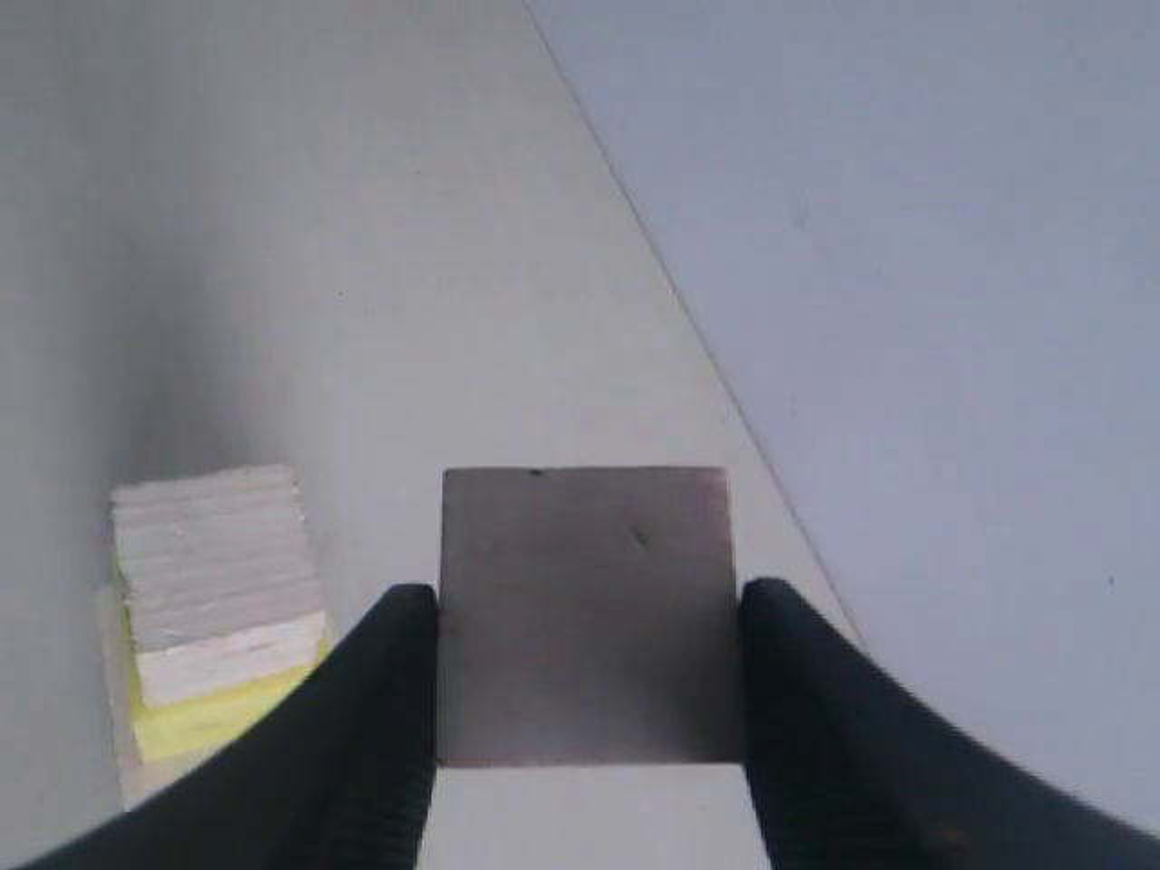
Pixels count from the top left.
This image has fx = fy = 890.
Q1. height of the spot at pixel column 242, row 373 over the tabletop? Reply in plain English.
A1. Its height is 0.000 meters.

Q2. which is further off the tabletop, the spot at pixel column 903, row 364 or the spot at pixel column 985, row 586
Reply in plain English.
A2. The spot at pixel column 903, row 364 is higher.

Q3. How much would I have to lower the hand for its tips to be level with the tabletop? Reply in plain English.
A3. The drop is 0.331 meters.

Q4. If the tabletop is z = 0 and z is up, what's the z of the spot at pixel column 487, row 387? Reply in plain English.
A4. Its height is 0.000 meters.

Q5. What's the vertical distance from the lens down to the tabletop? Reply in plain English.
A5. The camera is at 0.444 meters.

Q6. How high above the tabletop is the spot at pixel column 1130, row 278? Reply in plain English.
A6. Its height is 0.258 meters.

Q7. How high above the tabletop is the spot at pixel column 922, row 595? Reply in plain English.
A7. It's 0.068 meters up.

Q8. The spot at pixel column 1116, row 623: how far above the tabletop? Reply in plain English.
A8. It's 0.166 meters up.

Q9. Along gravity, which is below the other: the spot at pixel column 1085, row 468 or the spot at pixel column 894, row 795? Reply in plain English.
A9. The spot at pixel column 1085, row 468 is lower.

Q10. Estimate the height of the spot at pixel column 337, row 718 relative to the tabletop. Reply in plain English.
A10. Its height is 0.355 meters.

